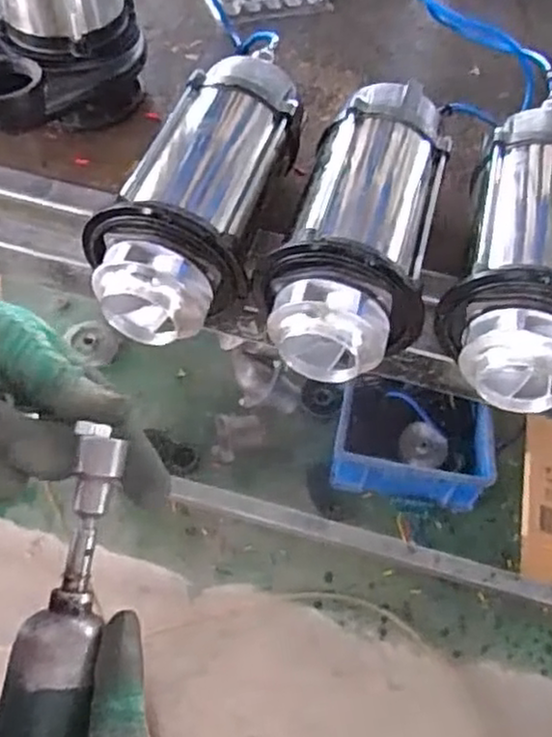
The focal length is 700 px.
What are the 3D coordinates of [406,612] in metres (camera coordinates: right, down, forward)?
(0.235, 0.428, 1.298)

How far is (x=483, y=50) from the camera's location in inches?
34.48

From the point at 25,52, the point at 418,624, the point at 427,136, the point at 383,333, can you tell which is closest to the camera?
the point at 383,333

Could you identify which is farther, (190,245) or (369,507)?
(369,507)

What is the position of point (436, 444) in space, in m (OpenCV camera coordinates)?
(0.317, 0.145, 1.384)

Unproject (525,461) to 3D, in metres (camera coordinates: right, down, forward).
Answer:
(0.484, 0.176, 1.360)

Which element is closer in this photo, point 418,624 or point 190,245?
point 190,245

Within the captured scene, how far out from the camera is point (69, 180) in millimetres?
737

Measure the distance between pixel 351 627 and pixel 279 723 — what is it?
0.191 metres

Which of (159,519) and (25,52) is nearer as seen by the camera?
(25,52)

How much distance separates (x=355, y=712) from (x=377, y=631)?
0.424 feet

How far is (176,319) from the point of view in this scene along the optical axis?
22.73 inches

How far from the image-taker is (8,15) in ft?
2.258

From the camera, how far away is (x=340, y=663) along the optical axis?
1.287 meters

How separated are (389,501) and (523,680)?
0.369m

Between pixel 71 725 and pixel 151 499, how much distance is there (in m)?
0.090

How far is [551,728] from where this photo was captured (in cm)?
121.1

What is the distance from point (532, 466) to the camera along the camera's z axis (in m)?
1.354

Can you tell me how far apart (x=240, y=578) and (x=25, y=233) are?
834mm

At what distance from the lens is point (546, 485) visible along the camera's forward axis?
52.19 inches

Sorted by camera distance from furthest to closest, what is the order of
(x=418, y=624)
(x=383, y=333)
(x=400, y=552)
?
(x=418, y=624)
(x=400, y=552)
(x=383, y=333)

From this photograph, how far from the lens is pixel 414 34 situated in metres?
0.960

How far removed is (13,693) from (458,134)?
71.3cm
